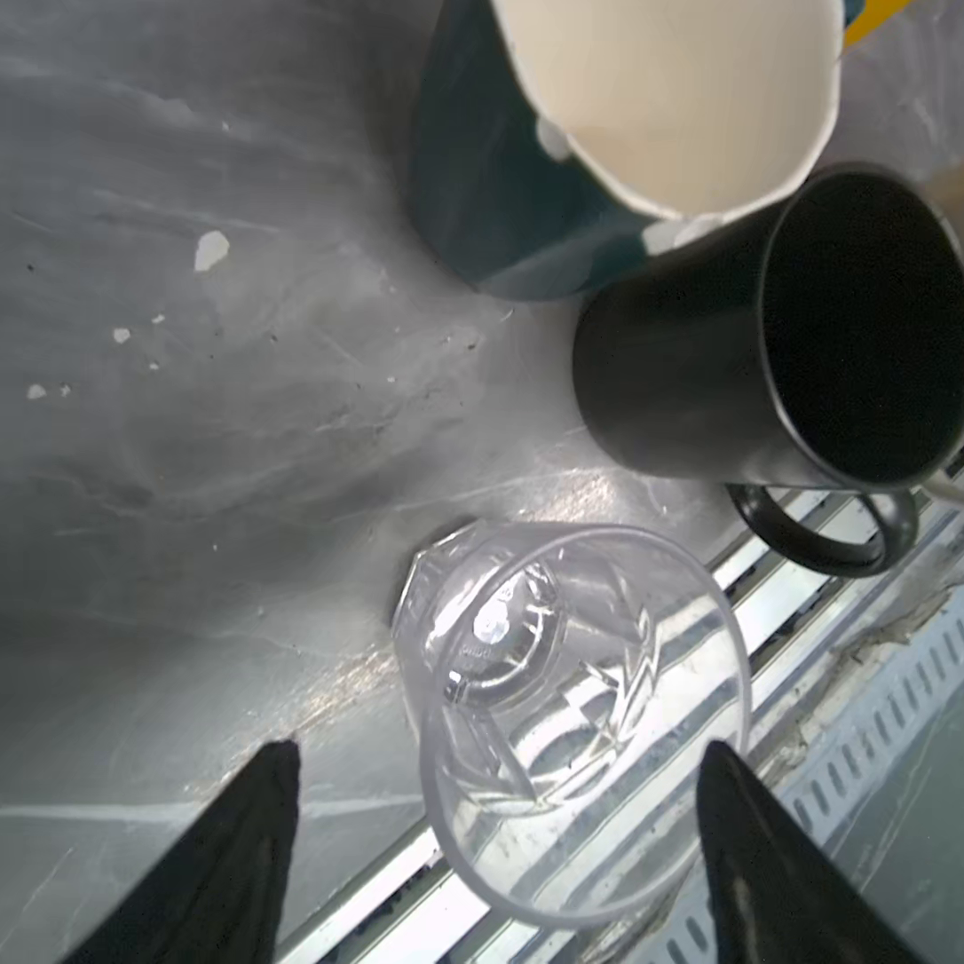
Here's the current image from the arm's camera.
Prompt: Which side, right or left, should the arm veer to deliberately nudge the black mug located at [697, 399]?
Response: Right

Prompt: In standard image coordinates, is the x value of the black mug less than half the image width?
Response: No

